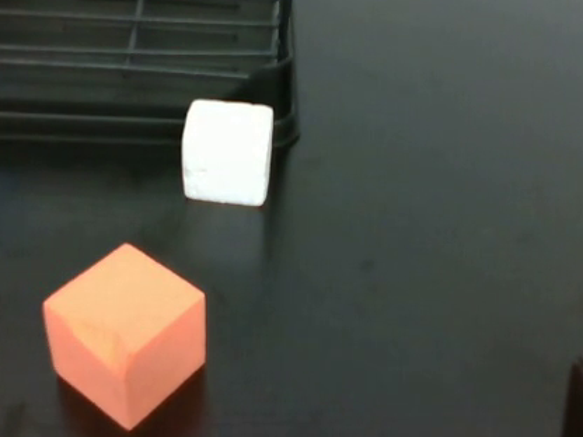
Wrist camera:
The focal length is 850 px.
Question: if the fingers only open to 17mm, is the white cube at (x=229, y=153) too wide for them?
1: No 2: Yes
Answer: 2

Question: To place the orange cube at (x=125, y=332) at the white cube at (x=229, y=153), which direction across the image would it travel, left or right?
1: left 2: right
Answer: 2

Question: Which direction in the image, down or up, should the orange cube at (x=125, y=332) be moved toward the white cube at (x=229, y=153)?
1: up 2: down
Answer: 1

